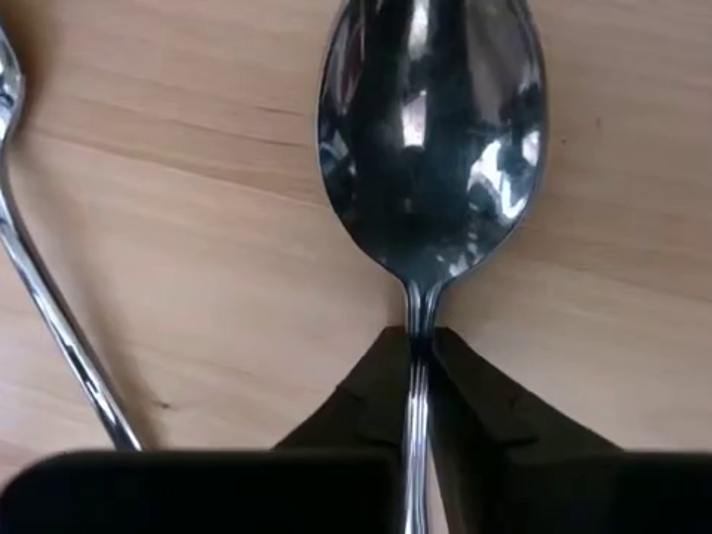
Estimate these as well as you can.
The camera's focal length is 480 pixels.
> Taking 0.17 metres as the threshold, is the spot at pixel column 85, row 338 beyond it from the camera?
No.
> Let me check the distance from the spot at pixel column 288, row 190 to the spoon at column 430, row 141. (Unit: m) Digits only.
0.032
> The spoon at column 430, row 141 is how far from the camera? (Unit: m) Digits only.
0.084
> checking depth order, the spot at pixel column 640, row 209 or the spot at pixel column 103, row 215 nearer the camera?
spot at pixel column 640, row 209
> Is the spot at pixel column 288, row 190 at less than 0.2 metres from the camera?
Yes.
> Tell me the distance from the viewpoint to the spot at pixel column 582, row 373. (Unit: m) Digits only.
0.105
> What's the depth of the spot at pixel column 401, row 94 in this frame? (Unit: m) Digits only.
0.082
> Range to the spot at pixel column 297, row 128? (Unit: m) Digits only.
0.095
